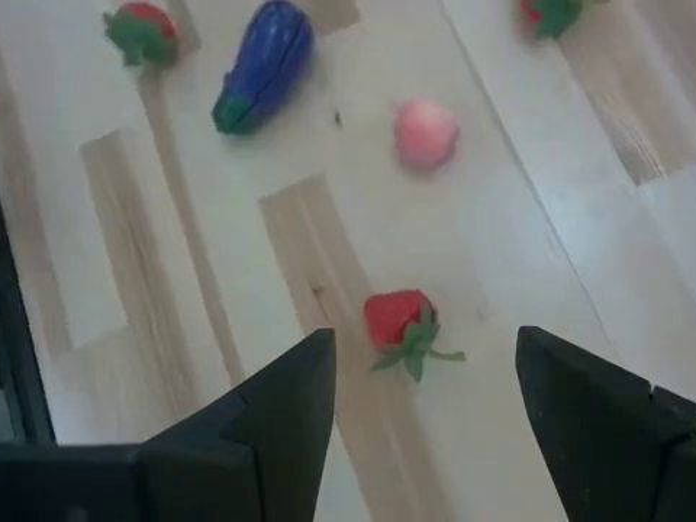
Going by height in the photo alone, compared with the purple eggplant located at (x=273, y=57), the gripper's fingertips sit lower.
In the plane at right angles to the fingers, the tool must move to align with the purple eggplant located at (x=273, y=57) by 0.066 m left and 0.070 m up.
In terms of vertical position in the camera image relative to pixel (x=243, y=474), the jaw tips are further up.
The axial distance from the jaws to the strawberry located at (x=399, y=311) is 0.098 m.
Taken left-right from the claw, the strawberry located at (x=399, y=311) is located 0.004 m left.
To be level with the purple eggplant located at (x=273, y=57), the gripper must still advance 0.162 m.
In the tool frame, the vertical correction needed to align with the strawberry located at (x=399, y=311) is 0.040 m down.
